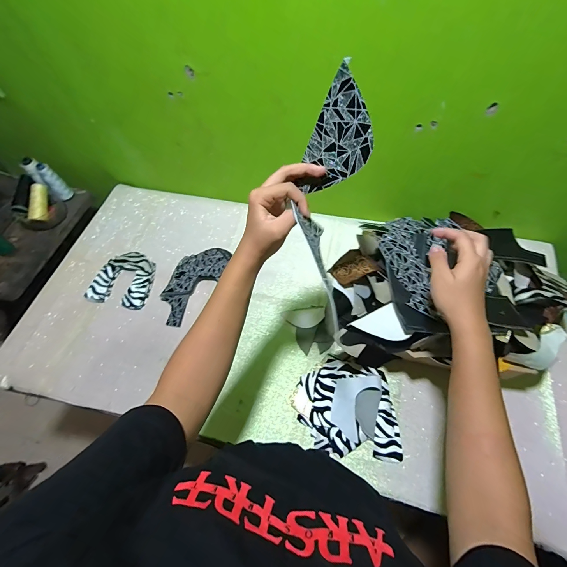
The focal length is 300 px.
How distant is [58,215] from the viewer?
862 millimetres

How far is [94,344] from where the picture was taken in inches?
26.45

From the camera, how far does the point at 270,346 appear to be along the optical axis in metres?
0.65

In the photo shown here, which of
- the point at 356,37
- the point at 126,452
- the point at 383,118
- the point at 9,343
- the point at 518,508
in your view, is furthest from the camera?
the point at 9,343

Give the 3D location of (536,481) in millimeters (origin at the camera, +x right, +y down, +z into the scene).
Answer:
(430, 337, 509)

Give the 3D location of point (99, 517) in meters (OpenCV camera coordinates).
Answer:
(-0.116, 0.147, 0.188)

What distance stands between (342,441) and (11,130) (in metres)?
1.23

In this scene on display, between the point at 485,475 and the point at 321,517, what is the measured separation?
193 mm

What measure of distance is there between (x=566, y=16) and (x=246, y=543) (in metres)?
0.68

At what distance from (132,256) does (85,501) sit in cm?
66.9

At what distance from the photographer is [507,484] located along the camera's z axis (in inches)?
11.47

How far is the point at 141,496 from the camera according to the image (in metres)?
0.22

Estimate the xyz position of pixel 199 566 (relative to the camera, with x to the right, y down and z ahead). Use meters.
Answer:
(-0.049, 0.166, 0.175)

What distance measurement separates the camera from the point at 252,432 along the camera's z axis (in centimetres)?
56.4

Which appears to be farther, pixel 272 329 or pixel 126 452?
pixel 272 329

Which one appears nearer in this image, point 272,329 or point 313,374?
point 313,374

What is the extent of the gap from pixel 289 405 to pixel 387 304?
273 millimetres

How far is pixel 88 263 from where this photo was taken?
0.78 m

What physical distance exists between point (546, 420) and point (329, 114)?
0.63 m

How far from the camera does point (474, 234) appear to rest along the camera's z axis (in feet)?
1.25

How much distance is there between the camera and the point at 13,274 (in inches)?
31.35

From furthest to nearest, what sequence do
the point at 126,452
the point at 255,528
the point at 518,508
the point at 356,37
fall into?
the point at 356,37 → the point at 518,508 → the point at 126,452 → the point at 255,528

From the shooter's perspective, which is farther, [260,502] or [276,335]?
[276,335]
